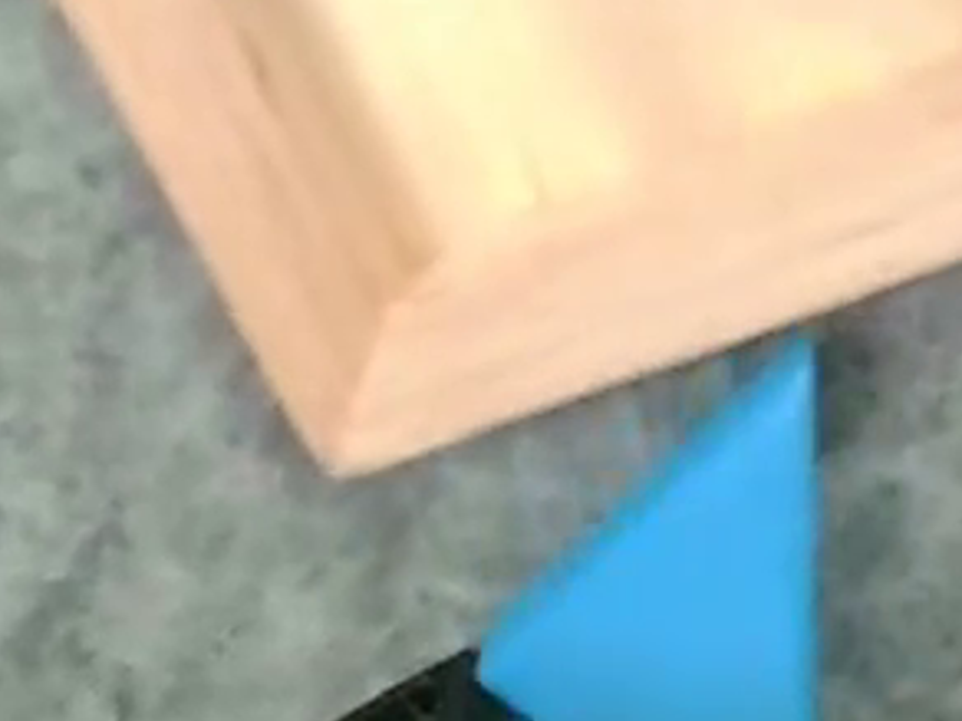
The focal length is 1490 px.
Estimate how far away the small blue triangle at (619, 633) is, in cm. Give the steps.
Actual span ≈ 2.6 cm
Endpoints: (488, 634), (815, 632)
Apparent span = √((815 − 488)² + (634 − 632)²) = 327 px
Distance from the camera = focal length × actual span ÷ apparent span = 1490 × 2.6 ÷ 327 = 11.8 cm
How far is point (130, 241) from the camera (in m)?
0.112
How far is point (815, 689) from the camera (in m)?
0.117
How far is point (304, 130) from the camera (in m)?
0.103
